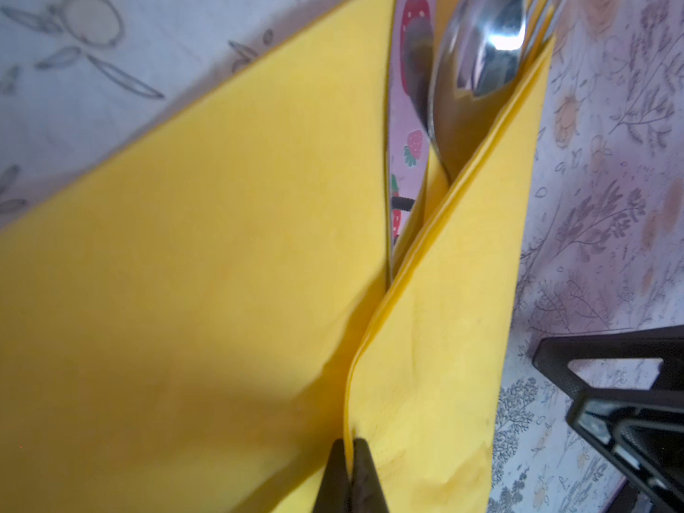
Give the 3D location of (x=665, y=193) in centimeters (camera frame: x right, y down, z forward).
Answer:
(22.9, -4.1, 21.8)

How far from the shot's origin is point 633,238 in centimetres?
20.1

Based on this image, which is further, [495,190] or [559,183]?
[559,183]

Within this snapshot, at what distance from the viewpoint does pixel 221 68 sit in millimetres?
70

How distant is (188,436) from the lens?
7.2cm

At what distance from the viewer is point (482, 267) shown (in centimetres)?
10.9

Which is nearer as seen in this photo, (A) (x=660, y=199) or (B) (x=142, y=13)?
(B) (x=142, y=13)

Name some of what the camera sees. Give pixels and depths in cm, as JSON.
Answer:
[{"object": "spoon bowl", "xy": [480, 62], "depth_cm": 9.1}]

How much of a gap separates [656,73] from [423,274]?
0.20m

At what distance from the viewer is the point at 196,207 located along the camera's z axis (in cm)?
6.7

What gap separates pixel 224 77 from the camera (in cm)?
7.0

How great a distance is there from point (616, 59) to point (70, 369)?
231 mm

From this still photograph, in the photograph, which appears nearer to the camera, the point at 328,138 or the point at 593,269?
the point at 328,138

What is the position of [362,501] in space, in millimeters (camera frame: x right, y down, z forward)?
(5, 50, 66)

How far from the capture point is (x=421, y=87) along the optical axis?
9.0cm

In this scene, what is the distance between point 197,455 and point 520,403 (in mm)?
156

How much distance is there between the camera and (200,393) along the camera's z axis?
0.07 metres
